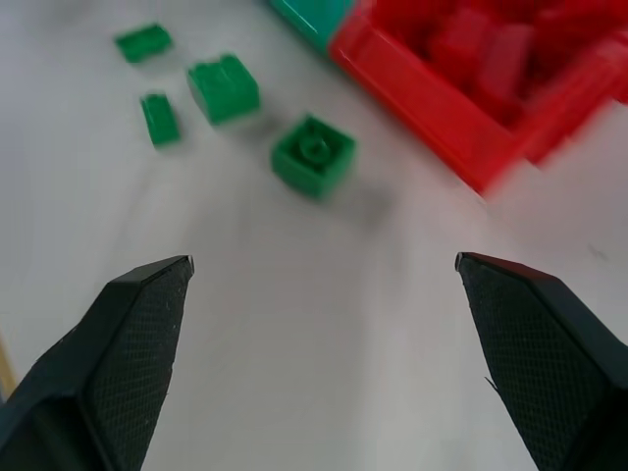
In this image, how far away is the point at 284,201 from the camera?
8.83 inches

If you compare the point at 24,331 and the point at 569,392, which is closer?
the point at 569,392

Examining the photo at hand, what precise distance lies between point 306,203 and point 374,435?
0.123 m

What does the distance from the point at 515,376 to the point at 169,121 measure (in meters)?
0.225

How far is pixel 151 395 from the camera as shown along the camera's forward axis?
0.249 feet

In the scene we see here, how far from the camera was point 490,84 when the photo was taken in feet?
0.636

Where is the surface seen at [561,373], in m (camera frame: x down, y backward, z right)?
(0.023, -0.064, 0.042)

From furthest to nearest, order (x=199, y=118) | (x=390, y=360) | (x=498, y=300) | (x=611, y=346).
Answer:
(x=199, y=118)
(x=390, y=360)
(x=498, y=300)
(x=611, y=346)

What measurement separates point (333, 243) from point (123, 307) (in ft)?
0.491

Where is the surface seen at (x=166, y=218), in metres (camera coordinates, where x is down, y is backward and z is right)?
(-0.009, -0.220, -0.081)

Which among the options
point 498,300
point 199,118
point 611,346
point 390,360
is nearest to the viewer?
point 611,346

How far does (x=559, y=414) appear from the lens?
0.064 m

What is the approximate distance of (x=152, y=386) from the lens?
76mm

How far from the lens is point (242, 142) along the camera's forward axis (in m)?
0.247

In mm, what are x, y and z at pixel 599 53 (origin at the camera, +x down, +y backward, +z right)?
(-80, -169, 128)

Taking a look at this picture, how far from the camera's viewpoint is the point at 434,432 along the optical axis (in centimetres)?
16.1

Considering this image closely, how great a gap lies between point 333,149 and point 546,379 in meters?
0.162

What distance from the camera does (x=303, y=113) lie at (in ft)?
0.845

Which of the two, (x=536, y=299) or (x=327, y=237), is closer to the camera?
(x=536, y=299)

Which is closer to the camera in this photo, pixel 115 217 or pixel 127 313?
pixel 127 313

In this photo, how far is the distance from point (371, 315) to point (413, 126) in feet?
0.333

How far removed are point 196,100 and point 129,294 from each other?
21.4cm

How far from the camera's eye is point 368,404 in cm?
17.0
